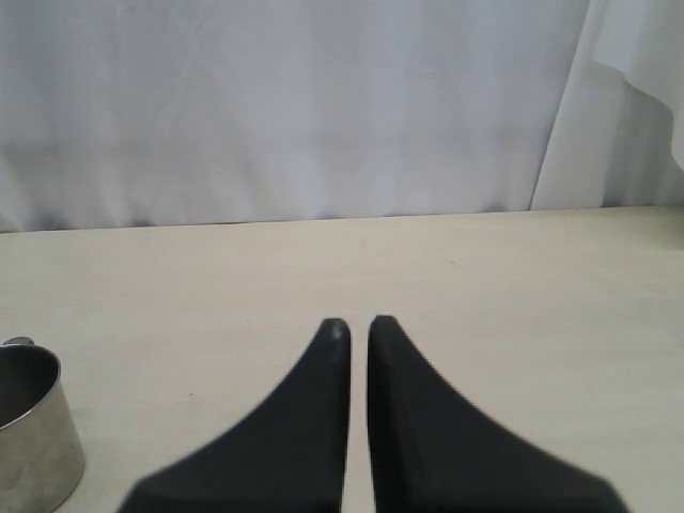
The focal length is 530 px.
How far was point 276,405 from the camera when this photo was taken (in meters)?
0.08

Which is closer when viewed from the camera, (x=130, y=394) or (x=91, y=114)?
(x=130, y=394)

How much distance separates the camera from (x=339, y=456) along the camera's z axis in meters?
0.06

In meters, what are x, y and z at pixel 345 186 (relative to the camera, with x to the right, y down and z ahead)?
(0.006, -0.064, 0.689)

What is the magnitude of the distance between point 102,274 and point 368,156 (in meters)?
0.34

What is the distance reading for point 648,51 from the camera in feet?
2.05

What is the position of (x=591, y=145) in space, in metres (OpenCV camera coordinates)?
(0.327, -0.117, 0.693)

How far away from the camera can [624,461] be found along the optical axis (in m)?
0.35

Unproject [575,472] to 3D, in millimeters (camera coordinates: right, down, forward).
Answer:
(26, 26, 59)

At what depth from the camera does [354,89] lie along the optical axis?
2.057 feet

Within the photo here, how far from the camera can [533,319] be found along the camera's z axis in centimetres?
50.1

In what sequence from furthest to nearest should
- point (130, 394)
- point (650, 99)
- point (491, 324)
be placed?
point (650, 99)
point (491, 324)
point (130, 394)

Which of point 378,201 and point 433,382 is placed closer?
point 433,382

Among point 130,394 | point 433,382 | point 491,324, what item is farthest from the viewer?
point 491,324

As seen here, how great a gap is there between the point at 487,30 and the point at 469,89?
0.07 metres

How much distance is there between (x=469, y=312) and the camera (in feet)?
1.67

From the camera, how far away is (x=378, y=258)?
61.1cm

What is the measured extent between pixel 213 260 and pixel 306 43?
0.27 m

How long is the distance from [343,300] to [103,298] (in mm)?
243

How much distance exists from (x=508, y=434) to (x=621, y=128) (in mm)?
720

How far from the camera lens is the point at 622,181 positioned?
2.376 feet

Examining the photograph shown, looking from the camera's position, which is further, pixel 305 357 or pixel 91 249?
pixel 91 249

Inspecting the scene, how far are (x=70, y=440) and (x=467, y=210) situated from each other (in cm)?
54.7
